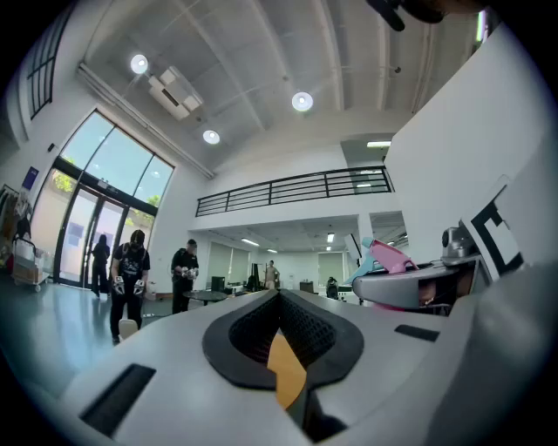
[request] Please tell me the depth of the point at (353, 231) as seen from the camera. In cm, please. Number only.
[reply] 391.1
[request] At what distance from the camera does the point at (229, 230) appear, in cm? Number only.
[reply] 455.3
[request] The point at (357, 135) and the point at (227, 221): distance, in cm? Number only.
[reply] 432.6
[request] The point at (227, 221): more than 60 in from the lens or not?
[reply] yep
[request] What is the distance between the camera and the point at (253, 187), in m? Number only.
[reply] 3.689
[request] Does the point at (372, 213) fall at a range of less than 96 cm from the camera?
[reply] nope
